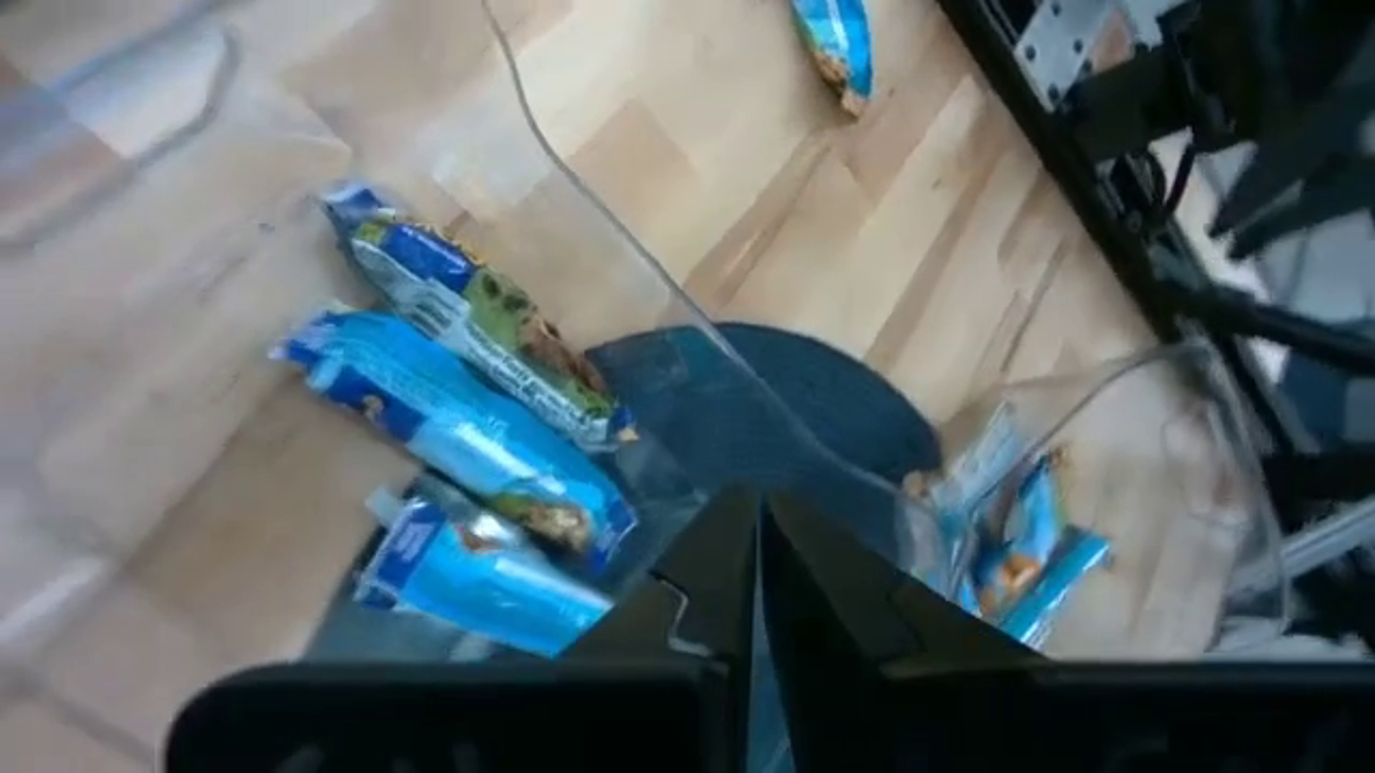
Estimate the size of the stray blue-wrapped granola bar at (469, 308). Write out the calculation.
Physical span ≈ 12.7 cm
Opposite edges: (325, 203), (631, 425)
Apparent span = sqrt((631 - 325)^2 + (425 - 203)^2) = 378 px
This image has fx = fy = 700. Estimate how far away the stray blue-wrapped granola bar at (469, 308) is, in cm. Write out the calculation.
Depth = focal length * physical span / apparent span = 700 * 12.7 / 378 = 23.5 cm
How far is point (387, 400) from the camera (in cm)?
22.1
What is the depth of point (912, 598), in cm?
6.8
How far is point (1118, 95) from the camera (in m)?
0.432
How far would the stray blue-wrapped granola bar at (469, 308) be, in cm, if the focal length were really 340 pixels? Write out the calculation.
Depth = focal length * physical span / apparent span = 340 * 12.7 / 378 = 11.4 cm
